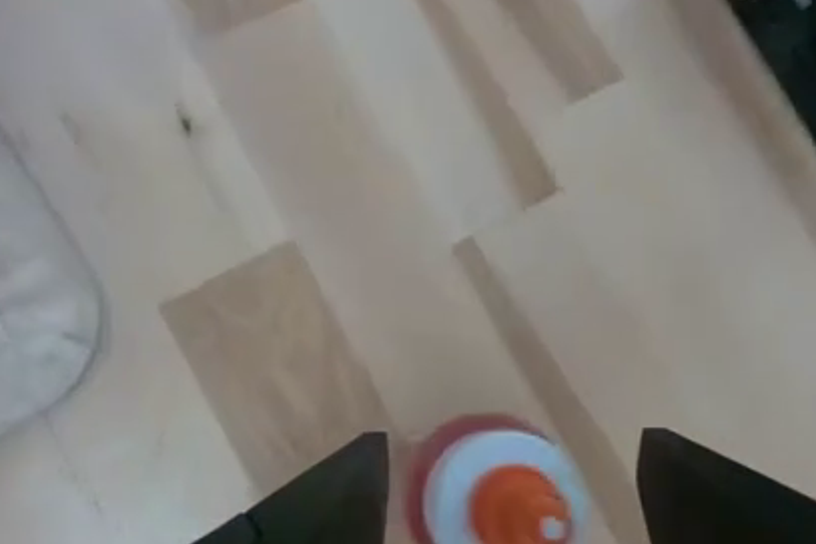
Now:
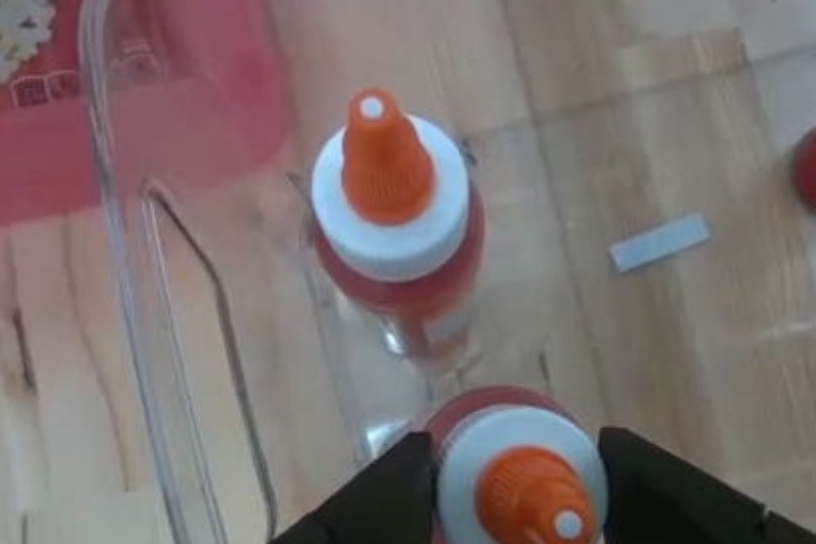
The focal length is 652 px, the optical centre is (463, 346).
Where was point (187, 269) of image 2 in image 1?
out of view
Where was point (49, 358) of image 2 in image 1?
out of view
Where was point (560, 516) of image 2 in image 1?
moved
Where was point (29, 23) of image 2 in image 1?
out of view
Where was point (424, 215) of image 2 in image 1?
out of view
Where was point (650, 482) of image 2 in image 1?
on the gripper
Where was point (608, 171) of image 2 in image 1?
out of view
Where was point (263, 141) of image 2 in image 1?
out of view
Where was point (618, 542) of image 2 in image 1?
on the gripper
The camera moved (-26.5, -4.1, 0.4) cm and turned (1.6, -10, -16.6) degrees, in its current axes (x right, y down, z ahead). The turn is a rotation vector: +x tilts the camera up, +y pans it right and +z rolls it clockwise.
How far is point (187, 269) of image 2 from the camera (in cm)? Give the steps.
Match in image 1: out of view, so can't triangulate
Depth by eye: about 21.0 cm
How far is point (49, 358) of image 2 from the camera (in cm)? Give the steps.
Match in image 1: out of view, so can't triangulate
Depth by eye: about 20.5 cm
